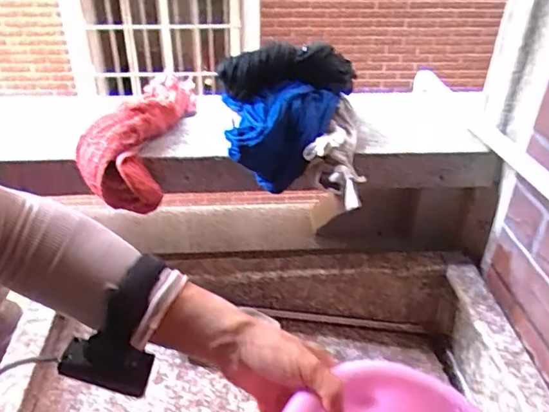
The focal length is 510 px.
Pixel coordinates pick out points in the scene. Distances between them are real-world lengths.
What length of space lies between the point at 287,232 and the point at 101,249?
0.445 metres

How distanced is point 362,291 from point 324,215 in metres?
0.134

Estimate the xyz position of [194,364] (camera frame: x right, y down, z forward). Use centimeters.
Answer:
(-10.1, 20.0, 64.5)

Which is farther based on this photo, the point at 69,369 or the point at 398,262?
the point at 398,262

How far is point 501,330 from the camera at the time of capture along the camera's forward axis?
61.5 cm

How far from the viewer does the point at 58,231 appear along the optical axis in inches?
15.01

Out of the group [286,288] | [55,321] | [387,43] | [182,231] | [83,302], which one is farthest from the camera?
[182,231]

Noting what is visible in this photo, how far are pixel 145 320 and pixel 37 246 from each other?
0.318ft

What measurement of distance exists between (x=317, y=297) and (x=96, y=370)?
1.325 ft

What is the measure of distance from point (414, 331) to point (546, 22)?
1.526 ft

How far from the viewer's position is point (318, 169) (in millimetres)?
620

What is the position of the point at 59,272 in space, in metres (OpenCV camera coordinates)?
(-0.162, 0.050, 0.382)

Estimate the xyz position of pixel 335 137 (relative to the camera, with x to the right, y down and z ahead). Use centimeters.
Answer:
(7.5, -8.4, 62.4)

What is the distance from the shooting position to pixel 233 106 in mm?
609

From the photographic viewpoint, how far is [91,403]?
0.573 metres

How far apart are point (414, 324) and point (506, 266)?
20.1 centimetres

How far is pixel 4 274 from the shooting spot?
38.2cm

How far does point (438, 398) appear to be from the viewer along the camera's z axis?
47.5cm

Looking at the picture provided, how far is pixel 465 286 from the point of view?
0.682m

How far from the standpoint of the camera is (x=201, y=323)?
0.393 metres

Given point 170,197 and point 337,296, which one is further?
point 337,296

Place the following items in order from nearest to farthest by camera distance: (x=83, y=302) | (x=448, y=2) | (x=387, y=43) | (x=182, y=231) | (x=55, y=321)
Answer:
(x=83, y=302)
(x=448, y=2)
(x=387, y=43)
(x=55, y=321)
(x=182, y=231)

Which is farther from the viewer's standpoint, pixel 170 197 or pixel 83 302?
pixel 170 197
